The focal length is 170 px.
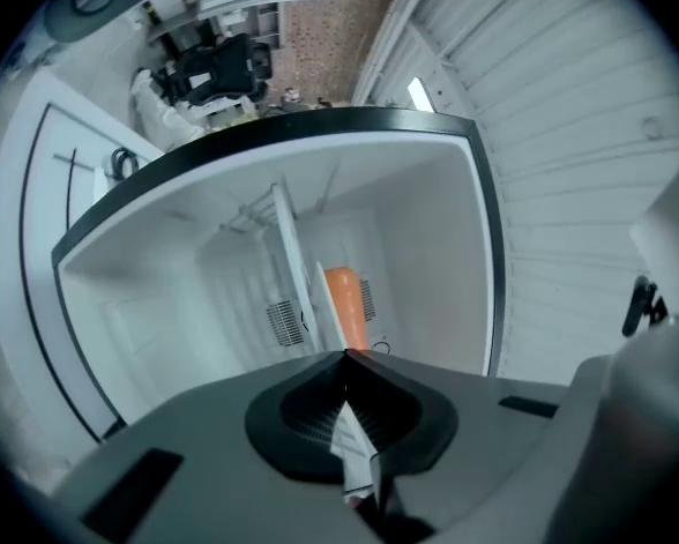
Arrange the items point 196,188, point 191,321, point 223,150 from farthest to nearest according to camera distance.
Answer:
point 191,321 → point 196,188 → point 223,150

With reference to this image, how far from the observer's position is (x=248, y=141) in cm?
8.4

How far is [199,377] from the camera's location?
0.224 m

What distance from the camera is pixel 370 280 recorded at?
0.306m

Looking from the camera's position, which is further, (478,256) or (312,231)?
(312,231)

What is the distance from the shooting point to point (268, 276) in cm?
27.3

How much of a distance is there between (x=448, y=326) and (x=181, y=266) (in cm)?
38.8

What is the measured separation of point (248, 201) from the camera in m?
0.148

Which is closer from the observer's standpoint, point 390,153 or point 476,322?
point 390,153

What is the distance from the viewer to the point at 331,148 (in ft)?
0.318

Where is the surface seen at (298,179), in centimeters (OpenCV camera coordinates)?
(-3.3, -7.5, 12.9)

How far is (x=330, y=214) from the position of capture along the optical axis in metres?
0.264

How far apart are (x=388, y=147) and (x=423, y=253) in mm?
133

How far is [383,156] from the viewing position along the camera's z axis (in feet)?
0.387

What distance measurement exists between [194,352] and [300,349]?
7.40 inches

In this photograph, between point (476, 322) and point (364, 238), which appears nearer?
point (476, 322)

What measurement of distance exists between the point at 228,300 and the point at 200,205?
0.632 feet

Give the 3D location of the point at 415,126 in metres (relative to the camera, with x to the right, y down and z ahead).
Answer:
(0.054, -0.105, 0.096)

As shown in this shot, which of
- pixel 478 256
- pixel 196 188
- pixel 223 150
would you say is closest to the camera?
pixel 223 150

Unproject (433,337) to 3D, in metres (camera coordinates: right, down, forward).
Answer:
(0.133, 0.095, 0.222)

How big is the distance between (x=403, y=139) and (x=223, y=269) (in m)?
0.297

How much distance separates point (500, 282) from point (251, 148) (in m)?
0.226

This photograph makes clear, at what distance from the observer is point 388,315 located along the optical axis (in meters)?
0.324
